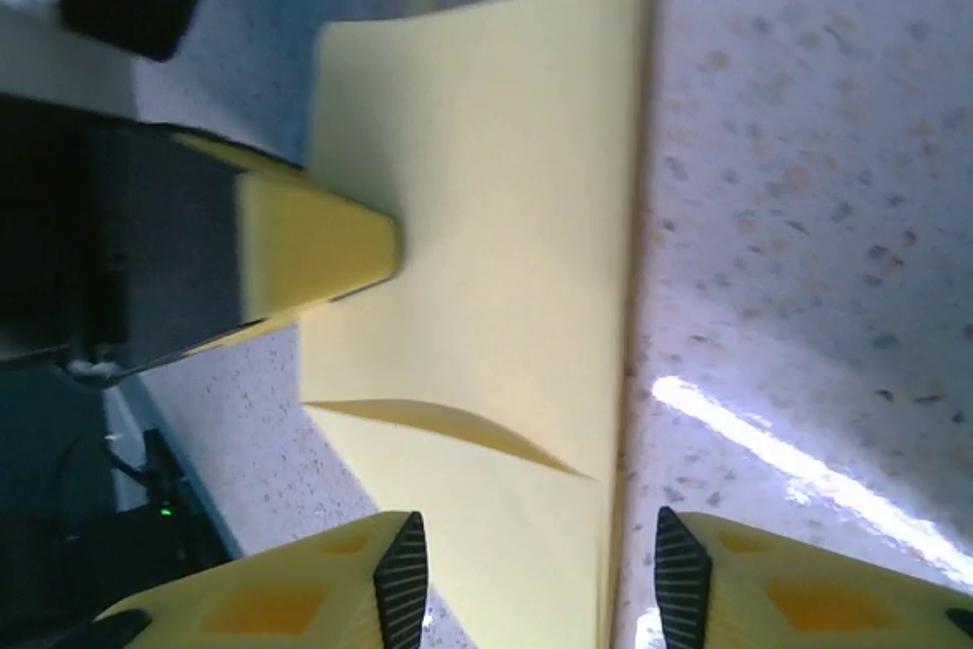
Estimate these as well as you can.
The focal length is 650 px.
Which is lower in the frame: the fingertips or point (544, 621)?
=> Point (544, 621) is lower in the frame.
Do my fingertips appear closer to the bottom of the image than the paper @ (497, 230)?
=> Yes.
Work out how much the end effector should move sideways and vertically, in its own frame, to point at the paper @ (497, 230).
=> To line the gripper up with the paper @ (497, 230) in its own frame, it should move 10 mm to the left and 21 mm up.
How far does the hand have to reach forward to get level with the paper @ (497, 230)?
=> To be level with the paper @ (497, 230), the gripper must still advance 74 mm.
